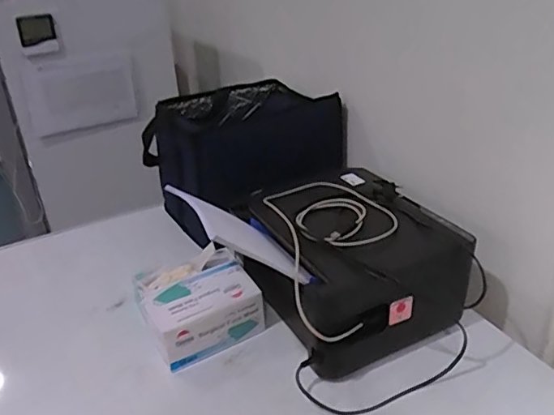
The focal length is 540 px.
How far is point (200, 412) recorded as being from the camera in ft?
2.598

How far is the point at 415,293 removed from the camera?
0.831 m

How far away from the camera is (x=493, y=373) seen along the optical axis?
82.2 centimetres

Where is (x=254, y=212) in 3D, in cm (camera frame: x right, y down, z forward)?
(-4.2, 1.0, 99.3)

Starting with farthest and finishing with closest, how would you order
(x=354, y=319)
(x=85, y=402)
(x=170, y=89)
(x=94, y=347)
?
(x=170, y=89), (x=94, y=347), (x=85, y=402), (x=354, y=319)

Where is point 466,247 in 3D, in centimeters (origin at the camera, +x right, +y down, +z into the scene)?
(30.2, 6.4, 85.5)

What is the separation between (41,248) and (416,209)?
0.806 metres

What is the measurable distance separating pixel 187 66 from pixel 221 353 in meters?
1.302

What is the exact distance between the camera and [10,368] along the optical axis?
1142mm

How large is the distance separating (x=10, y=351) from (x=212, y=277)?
0.545m

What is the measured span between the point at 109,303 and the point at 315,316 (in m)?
0.443

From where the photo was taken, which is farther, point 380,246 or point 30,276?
point 30,276

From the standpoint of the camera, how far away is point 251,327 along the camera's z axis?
3.031 ft

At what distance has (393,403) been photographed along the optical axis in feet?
2.601

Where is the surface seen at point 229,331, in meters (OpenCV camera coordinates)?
(-0.080, 0.209, 0.902)

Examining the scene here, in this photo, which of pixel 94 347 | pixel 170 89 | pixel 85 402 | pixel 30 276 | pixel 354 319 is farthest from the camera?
pixel 170 89

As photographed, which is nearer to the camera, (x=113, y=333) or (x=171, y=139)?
(x=113, y=333)

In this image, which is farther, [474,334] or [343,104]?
[343,104]

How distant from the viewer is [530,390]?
2.605 feet

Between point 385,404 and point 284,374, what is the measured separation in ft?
0.521

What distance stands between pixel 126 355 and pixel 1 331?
1.359ft

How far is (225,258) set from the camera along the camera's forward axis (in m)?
1.032

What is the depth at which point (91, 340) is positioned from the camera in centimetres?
100.2
